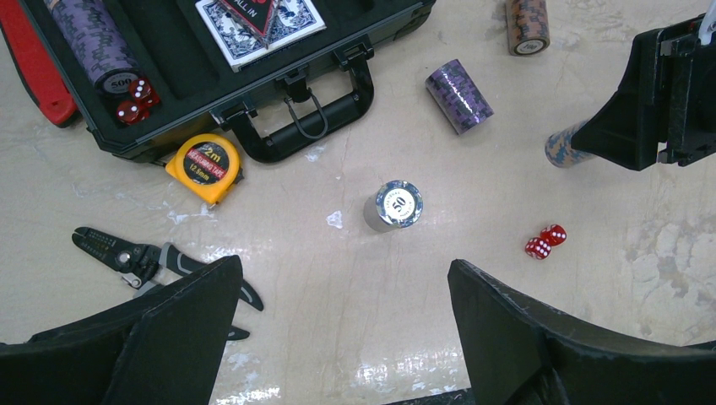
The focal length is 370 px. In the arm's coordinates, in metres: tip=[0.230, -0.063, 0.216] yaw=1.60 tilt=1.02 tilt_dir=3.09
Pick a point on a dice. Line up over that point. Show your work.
Dice: at (132, 113)
Where the gripper would land: (326, 266)
Error right in the picture ≈ -0.165 m
Error up in the picture ≈ 0.123 m
Picture right, in the arm's axes = (cos(yaw), sin(yaw)) = (cos(1.60), sin(1.60)) = (-0.029, 1.000)
Picture up, in the arm's axes = (-sin(yaw), cos(yaw)) = (-1.000, -0.029)
Move = error right × picture right + error up × picture up = -0.165 × (-0.029, 1.000) + 0.123 × (-1.000, -0.029) = (-0.118, -0.169) m
Goal = tip + move = (0.230, -0.063) + (-0.118, -0.169) = (0.112, -0.232) m
Length of the move = √((-0.118)² + (-0.169)²) = 0.206 m
Lined up to begin with (within 0.02 m)? 0.206 ≥ 0.02, so no
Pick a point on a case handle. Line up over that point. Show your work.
Case handle: at (269, 149)
Where the gripper would land: (326, 266)
Error right in the picture ≈ -0.056 m
Error up in the picture ≈ 0.105 m
Picture right, in the arm's axes = (cos(yaw), sin(yaw)) = (cos(1.60), sin(1.60)) = (-0.029, 1.000)
Picture up, in the arm's axes = (-sin(yaw), cos(yaw)) = (-1.000, -0.029)
Move = error right × picture right + error up × picture up = -0.056 × (-0.029, 1.000) + 0.105 × (-1.000, -0.029) = (-0.103, -0.059) m
Goal = tip + move = (0.230, -0.063) + (-0.103, -0.059) = (0.127, -0.122) m
Length of the move = √((-0.103)² + (-0.059)²) = 0.119 m
Lined up to begin with (within 0.02 m)? 0.119 ≥ 0.02, so no
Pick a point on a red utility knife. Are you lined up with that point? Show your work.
Red utility knife: at (40, 78)
Where the gripper would land: (326, 266)
Error right in the picture ≈ -0.255 m
Error up in the picture ≈ 0.161 m
Picture right, in the arm's axes = (cos(yaw), sin(yaw)) = (cos(1.60), sin(1.60)) = (-0.029, 1.000)
Picture up, in the arm's axes = (-sin(yaw), cos(yaw)) = (-1.000, -0.029)
Move = error right × picture right + error up × picture up = -0.255 × (-0.029, 1.000) + 0.161 × (-1.000, -0.029) = (-0.154, -0.260) m
Goal = tip + move = (0.230, -0.063) + (-0.154, -0.260) = (0.076, -0.323) m
Length of the move = √((-0.154)² + (-0.260)²) = 0.302 m
Lined up (within 0.02 m)? 0.302 ≥ 0.02, so no
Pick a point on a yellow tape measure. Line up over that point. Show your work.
Yellow tape measure: at (204, 164)
Where the gripper would land: (326, 266)
Error right in the picture ≈ -0.112 m
Error up in the picture ≈ 0.088 m
Picture right, in the arm's axes = (cos(yaw), sin(yaw)) = (cos(1.60), sin(1.60)) = (-0.029, 1.000)
Picture up, in the arm's axes = (-sin(yaw), cos(yaw)) = (-1.000, -0.029)
Move = error right × picture right + error up × picture up = -0.112 × (-0.029, 1.000) + 0.088 × (-1.000, -0.029) = (-0.085, -0.115) m
Goal = tip + move = (0.230, -0.063) + (-0.085, -0.115) = (0.145, -0.178) m
Length of the move = √((-0.085)² + (-0.115)²) = 0.143 m
Lined up to begin with (within 0.02 m)? 0.143 ≥ 0.02, so no
